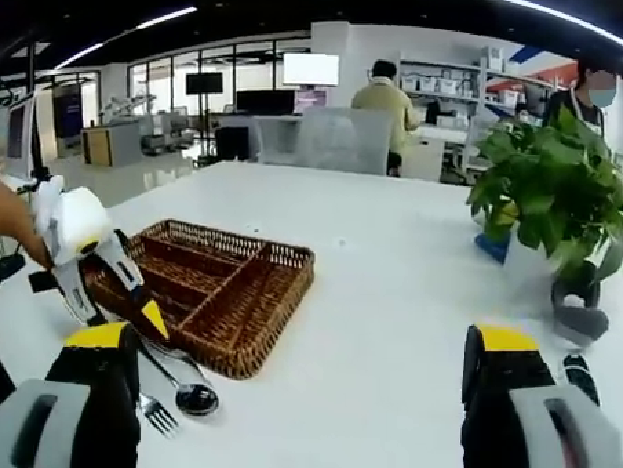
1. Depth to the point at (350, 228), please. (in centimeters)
71.0 cm
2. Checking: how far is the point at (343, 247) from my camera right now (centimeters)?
62.7 cm
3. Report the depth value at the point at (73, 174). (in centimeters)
389.0 cm
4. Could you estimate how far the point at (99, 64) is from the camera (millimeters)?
4606 mm
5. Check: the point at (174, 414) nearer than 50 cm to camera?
Yes
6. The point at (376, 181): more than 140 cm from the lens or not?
No
